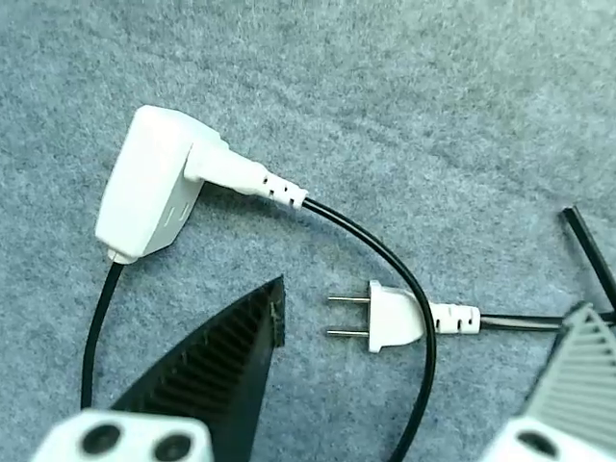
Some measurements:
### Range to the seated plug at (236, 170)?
Approximately 13.9 cm.

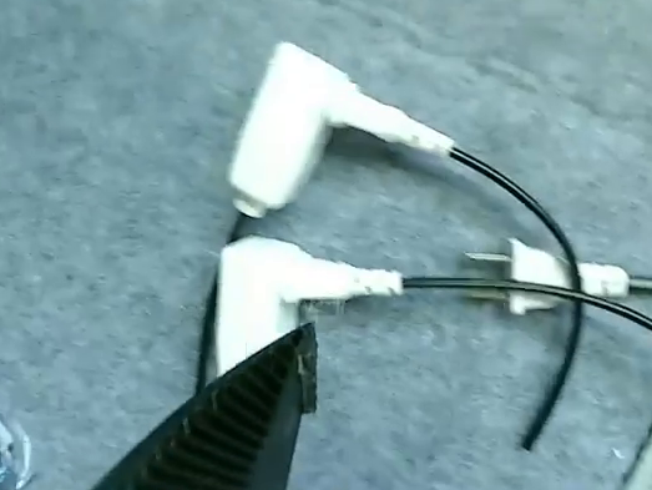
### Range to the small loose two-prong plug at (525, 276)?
Approximately 18.3 cm.

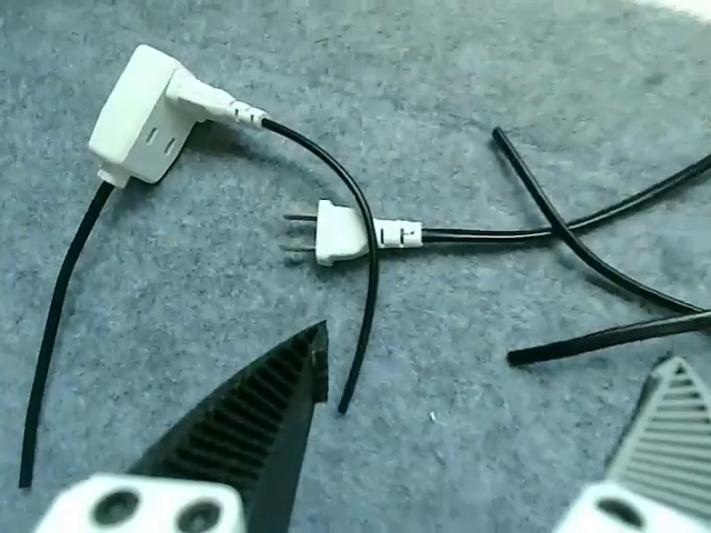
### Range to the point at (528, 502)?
Approximately 16.6 cm.

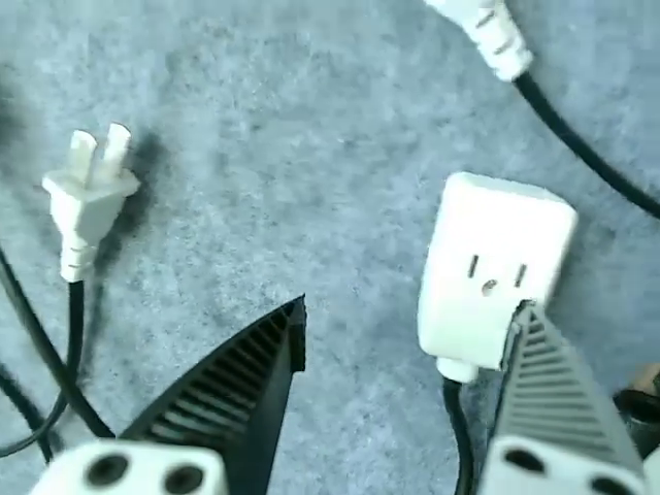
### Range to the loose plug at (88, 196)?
Approximately 12.7 cm.

